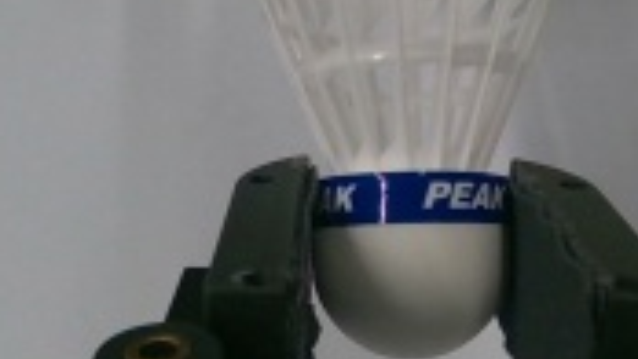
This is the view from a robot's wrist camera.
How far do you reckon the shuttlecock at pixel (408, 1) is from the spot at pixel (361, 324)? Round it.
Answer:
It comes to 4 centimeters.
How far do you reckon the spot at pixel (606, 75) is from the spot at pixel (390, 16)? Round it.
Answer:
It comes to 12 centimeters.
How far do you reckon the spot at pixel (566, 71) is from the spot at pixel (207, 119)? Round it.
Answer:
It comes to 9 centimeters.
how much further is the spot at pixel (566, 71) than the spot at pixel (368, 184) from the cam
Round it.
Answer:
10 centimeters farther.
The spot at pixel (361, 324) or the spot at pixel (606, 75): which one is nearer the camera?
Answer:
The closer one is the spot at pixel (361, 324).
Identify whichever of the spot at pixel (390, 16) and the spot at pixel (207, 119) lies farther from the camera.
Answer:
The spot at pixel (207, 119), it's more distant.
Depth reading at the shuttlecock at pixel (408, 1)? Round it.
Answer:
Somewhere near 9 centimeters.
